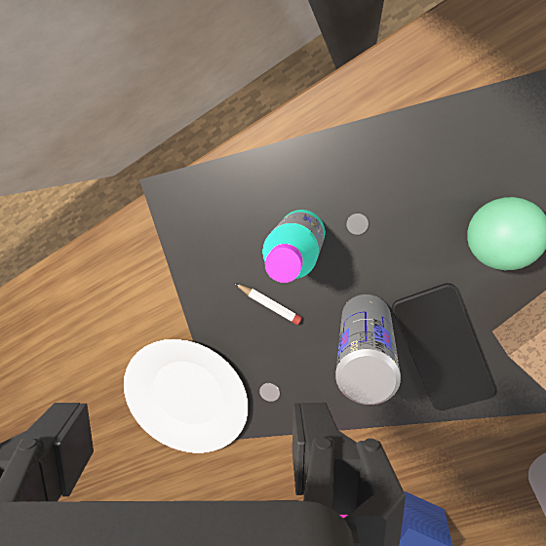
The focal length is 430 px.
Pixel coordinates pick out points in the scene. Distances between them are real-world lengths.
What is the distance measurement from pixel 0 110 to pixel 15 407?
0.419 metres

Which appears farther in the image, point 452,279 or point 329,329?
point 329,329

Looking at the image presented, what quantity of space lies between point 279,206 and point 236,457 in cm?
34.9

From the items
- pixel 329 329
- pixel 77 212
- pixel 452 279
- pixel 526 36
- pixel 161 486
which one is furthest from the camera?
pixel 77 212

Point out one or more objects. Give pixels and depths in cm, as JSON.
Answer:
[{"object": "coin", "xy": [357, 223], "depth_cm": 44.6}, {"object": "phone", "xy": [444, 347], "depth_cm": 46.4}, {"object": "pencil", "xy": [270, 304], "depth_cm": 48.6}, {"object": "bottle", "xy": [293, 246], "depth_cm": 35.7}, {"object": "plate", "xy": [185, 396], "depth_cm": 55.7}, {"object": "ball", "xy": [508, 233], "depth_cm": 36.2}]

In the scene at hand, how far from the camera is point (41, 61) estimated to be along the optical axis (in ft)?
1.680

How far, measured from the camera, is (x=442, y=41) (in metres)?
0.385

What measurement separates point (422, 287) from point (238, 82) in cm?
84.3

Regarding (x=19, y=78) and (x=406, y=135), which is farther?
(x=19, y=78)

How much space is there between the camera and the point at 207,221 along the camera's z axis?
1.576ft

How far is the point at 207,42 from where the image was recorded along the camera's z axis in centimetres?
73.3

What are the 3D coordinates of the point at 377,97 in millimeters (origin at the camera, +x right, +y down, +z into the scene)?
(101, -168, 409)

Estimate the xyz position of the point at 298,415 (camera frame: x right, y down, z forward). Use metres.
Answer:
(0.009, 0.050, 0.150)

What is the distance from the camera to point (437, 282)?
0.451m

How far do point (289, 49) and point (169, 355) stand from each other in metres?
0.856

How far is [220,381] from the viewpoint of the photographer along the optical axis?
1.756ft

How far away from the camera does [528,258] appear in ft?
1.211

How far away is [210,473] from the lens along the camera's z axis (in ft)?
1.960
